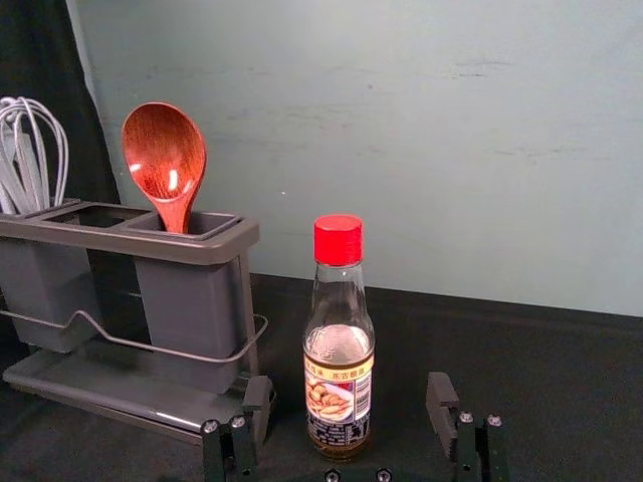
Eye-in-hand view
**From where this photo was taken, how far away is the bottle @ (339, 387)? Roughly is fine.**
25 cm.

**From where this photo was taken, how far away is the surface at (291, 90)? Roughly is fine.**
75 cm.

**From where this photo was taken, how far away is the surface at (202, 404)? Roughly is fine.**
31 cm.

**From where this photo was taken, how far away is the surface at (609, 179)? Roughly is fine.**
66 cm.

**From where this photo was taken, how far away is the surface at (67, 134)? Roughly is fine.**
84 cm.

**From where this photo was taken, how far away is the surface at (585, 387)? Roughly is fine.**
35 cm.

